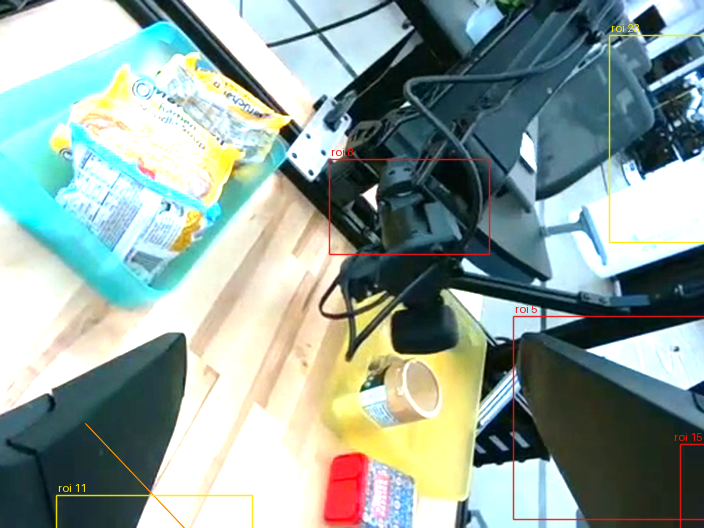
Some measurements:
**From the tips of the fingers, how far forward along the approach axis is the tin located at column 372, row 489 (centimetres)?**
25.6 centimeters

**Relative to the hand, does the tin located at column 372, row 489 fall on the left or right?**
Right

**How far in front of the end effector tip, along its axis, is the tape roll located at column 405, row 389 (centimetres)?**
27.9 centimeters

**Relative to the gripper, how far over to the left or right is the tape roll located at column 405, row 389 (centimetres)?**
Right by 7.4 centimeters

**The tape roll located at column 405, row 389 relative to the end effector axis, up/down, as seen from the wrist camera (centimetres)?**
Down by 19.9 centimeters

